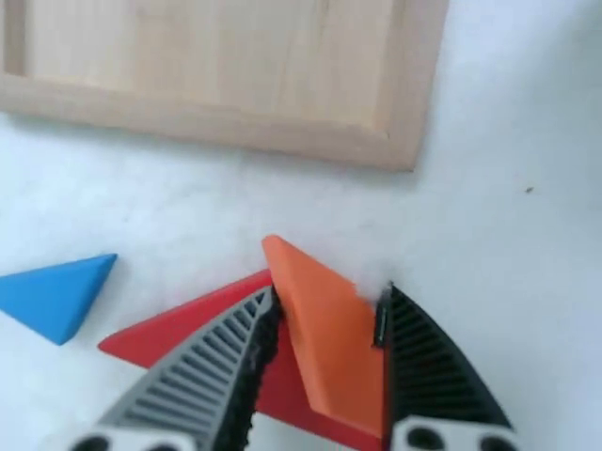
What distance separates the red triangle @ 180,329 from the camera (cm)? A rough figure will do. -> Roughly 13cm.
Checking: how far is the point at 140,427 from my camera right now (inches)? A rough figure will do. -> Close to 3in.
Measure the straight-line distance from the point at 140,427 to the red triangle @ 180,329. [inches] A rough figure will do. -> About 2in, straight-line.
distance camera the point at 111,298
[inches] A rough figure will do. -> 5in.
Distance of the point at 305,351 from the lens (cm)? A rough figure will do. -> 11cm or so.
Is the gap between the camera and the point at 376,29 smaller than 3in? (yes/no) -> no
